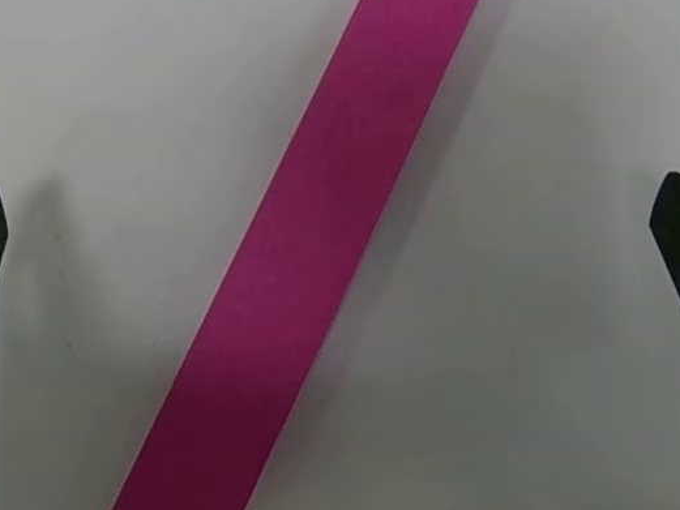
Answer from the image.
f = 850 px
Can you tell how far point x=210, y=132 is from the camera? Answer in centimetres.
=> 14.4
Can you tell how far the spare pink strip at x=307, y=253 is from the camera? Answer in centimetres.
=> 13.6
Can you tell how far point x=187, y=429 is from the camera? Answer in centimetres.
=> 12.9
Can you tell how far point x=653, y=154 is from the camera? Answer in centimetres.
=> 14.7
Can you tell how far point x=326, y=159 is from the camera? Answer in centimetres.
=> 14.0
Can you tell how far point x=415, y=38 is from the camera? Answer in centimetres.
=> 14.5
